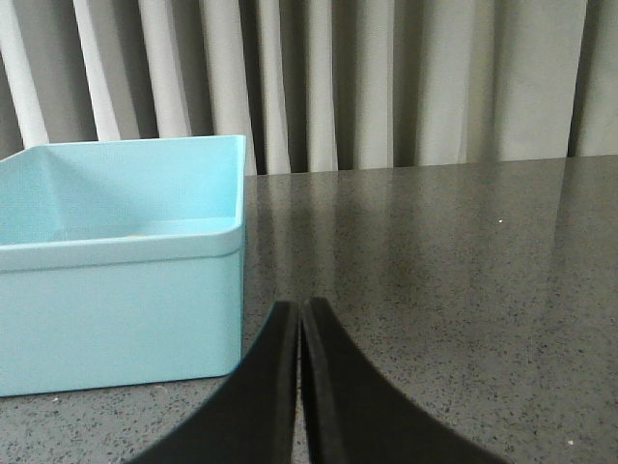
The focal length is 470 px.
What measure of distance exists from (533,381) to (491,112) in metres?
0.587

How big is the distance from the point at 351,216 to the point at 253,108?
283mm

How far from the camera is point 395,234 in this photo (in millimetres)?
519

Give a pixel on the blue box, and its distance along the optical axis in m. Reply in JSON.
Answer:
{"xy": [116, 320], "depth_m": 0.275}

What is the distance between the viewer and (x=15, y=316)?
26.7cm

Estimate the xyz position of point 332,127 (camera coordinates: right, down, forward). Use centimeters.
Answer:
(3.6, -13.3, 75.2)

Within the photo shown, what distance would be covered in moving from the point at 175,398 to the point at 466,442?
260mm

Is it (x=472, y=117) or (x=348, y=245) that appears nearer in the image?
(x=348, y=245)

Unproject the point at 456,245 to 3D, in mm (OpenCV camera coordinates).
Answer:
(150, 35, 485)

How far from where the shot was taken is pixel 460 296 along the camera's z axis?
1.281ft

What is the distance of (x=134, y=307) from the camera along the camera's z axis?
273 mm

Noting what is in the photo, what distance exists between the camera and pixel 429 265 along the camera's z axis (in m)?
0.446

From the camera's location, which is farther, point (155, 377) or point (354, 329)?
point (354, 329)

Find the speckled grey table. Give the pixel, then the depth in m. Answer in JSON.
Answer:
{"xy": [435, 251], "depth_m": 0.473}

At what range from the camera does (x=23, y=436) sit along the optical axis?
0.264 meters

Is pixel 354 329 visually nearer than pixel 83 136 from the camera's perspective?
Yes

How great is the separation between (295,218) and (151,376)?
308mm

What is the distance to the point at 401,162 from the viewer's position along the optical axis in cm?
81.1

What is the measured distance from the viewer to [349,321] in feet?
1.185
